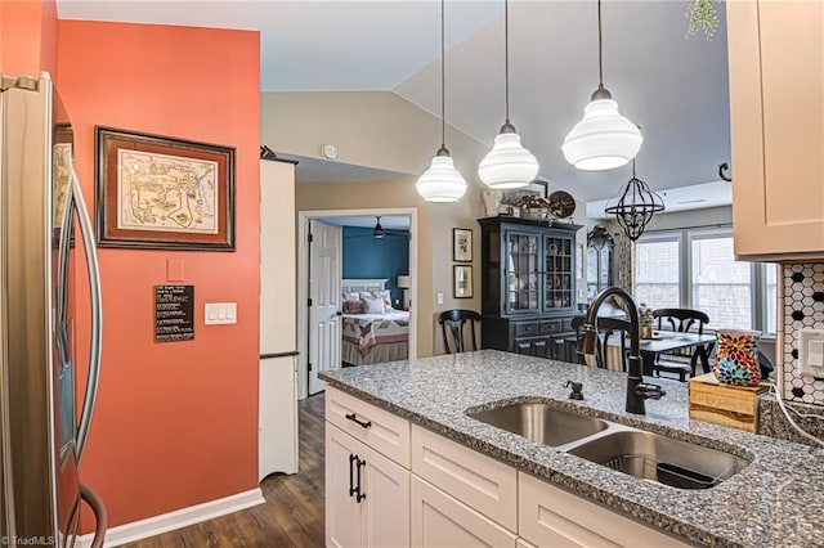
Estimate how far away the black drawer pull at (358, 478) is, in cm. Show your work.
Edge pixels: (358, 456), (358, 503)
True size: about 18.3 cm
Size in the image = 503 - 456 = 47 px
Focal length: about 440 px
Distance from the camera = focal length * true size / size in the image = 440 * 18.3 / 47 = 171.3 cm
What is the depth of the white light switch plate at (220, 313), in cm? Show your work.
Edge pixels: (204, 313), (237, 313)
True size: about 18.6 cm
Size in the image = 237 - 204 = 33 px
Distance from the camera = focal length * true size / size in the image = 440 * 18.6 / 33 = 248.0 cm
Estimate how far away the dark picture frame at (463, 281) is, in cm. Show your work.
Edge pixels: (462, 264), (463, 298)
True size: about 37.4 cm
Size in the image = sqrt((463 - 462)^2 + (298 - 264)^2) = 34 px
Distance from the camera = focal length * true size / size in the image = 440 * 37.4 / 34 = 484.0 cm
